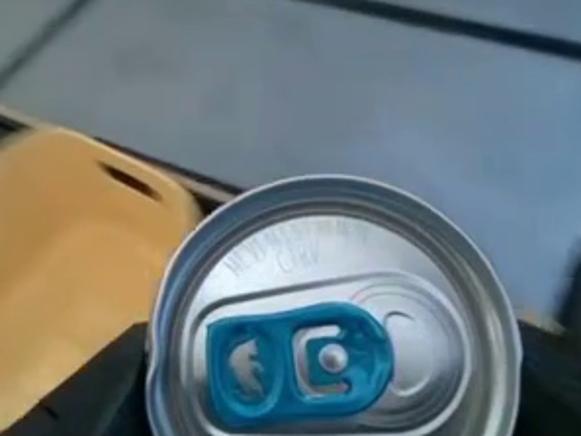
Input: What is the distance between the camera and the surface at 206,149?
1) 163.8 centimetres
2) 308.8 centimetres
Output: 1) 163.8 centimetres
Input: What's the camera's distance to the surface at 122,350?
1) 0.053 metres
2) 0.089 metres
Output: 2) 0.089 metres
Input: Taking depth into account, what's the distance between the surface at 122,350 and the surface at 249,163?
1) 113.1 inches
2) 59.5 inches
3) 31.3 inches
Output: 2) 59.5 inches
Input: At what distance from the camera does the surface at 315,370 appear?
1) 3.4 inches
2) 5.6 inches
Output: 1) 3.4 inches
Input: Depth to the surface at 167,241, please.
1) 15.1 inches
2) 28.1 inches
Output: 1) 15.1 inches
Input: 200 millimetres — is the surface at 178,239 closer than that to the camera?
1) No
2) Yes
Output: 1) No
